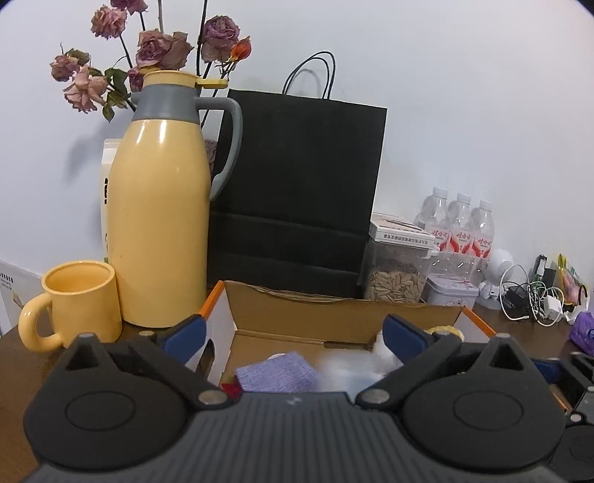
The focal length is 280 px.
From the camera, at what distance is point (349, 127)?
376 millimetres

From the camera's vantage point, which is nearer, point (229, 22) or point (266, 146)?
point (229, 22)

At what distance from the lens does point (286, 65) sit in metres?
0.45

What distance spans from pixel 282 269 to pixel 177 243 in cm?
18.4

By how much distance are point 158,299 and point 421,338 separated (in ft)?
0.94

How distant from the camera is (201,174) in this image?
301 mm

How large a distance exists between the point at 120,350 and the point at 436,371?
0.10m

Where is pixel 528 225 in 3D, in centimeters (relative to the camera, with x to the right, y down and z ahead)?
(59.6, -5.8, 51.9)

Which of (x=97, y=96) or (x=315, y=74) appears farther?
(x=315, y=74)

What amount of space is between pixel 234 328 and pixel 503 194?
62.7cm

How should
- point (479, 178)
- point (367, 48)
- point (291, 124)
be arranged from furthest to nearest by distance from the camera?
point (479, 178) → point (367, 48) → point (291, 124)

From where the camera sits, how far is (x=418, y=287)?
0.42 m

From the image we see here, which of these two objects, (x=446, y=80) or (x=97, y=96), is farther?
(x=446, y=80)

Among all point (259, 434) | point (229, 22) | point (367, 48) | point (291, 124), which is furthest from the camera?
point (367, 48)

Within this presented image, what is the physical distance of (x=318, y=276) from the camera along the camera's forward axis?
17.07 inches

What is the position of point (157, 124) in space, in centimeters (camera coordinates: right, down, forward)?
(-15.3, -13.7, 25.9)

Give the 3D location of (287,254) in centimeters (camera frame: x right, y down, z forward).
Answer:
(-1.1, 1.0, 43.0)

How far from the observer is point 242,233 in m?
0.42

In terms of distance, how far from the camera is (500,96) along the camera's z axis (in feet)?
1.43

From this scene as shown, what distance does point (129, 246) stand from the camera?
0.27 m

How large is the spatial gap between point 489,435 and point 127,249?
0.33 meters

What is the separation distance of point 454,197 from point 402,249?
0.24 metres

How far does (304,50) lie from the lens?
435mm
